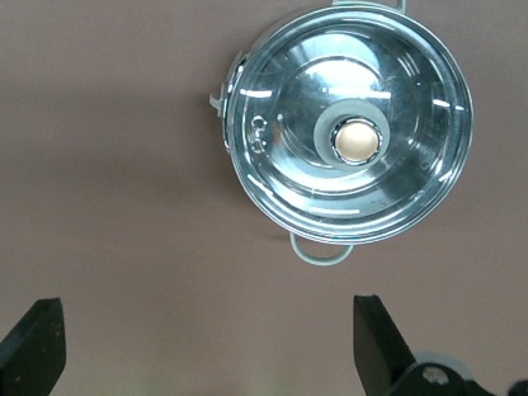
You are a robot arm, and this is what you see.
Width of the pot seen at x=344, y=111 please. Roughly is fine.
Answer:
0.24 m
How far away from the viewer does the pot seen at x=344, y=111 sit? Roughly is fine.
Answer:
0.44 m
